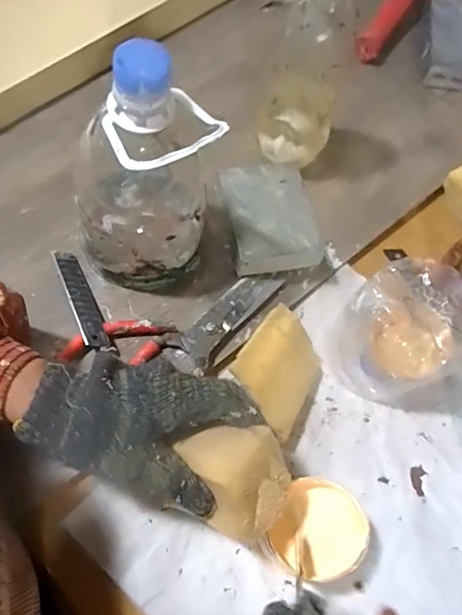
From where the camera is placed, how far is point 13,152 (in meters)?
0.45

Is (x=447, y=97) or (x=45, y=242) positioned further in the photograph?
(x=447, y=97)

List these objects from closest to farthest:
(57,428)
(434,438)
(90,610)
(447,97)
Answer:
(57,428), (90,610), (434,438), (447,97)

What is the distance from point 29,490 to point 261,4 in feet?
1.71

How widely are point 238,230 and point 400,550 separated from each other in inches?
10.72

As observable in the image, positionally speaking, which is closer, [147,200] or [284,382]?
[147,200]

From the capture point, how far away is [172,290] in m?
0.42

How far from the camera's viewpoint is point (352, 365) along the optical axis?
0.40m

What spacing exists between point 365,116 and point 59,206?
11.91 inches

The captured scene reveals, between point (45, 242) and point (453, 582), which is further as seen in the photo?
point (45, 242)

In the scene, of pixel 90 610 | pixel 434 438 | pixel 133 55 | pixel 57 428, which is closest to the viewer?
pixel 57 428

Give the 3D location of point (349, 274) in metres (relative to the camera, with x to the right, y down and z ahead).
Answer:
(0.101, -0.025, 0.451)

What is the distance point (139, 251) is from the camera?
0.36 meters

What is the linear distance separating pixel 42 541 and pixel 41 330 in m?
0.16

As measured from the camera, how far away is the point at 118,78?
282 millimetres

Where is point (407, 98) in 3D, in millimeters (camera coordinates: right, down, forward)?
(167, -196, 533)

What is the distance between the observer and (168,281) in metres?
0.41

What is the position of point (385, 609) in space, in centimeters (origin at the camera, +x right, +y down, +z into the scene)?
(11.0, 21.6, 33.7)

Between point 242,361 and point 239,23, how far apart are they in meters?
0.38

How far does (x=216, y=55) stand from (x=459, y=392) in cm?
38.8

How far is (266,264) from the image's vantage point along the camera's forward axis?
1.332ft

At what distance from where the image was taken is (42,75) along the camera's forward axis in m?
0.46

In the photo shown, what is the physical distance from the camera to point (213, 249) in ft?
1.43
